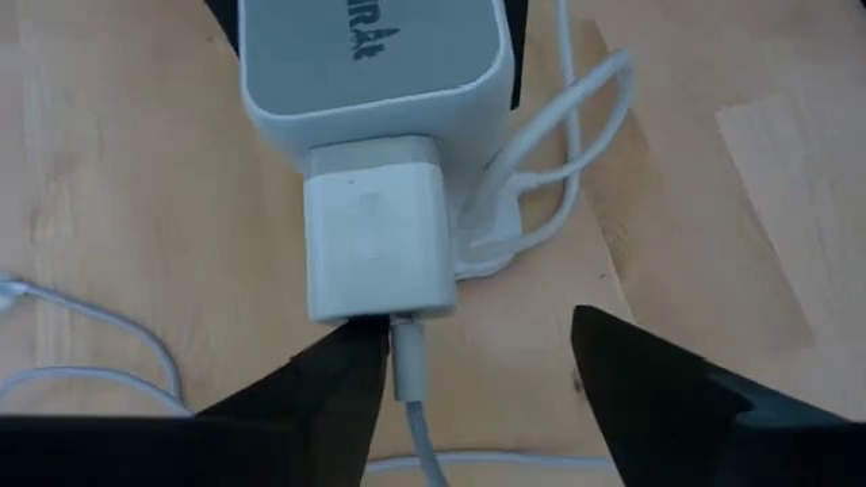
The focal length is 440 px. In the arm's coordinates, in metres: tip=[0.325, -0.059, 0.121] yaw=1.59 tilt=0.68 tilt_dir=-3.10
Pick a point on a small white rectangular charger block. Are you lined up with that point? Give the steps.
Small white rectangular charger block: pixel (376, 244)
Going straight down, the gripper lands at: (461, 362)
Offset right in the image ≈ -0.021 m
Offset up in the image ≈ 0.012 m
Image right, in the arm's axes = (cos(yaw), sin(yaw)) = (cos(1.59), sin(1.59)) = (-0.019, 1.000)
Image up, in the arm's axes = (-sin(yaw), cos(yaw)) = (-1.000, -0.019)
Move = offset right × image right + offset up × image up = -0.021 × (-0.019, 1.000) + 0.012 × (-1.000, -0.019) = (-0.012, -0.021) m
Target = tip + move = (0.325, -0.059) + (-0.012, -0.021) = (0.313, -0.080) m
Length of the move = √((-0.012)² + (-0.021)²) = 0.024 m
Lined up (within 0.02 m)? 0.024 ≥ 0.02, so no
